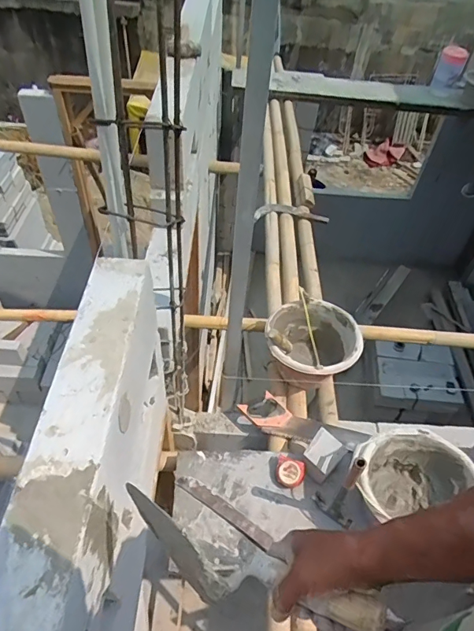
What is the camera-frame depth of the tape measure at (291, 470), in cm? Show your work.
Opposite edges: (288, 455), (288, 488)
True span across the line of sight ≈ 9.1 cm
Span in the image = 488 − 455 = 33 px
Focal length ≈ 450 px
Depth = focal length × true span / span in the image = 450 × 9.1 / 33 = 124.1 cm
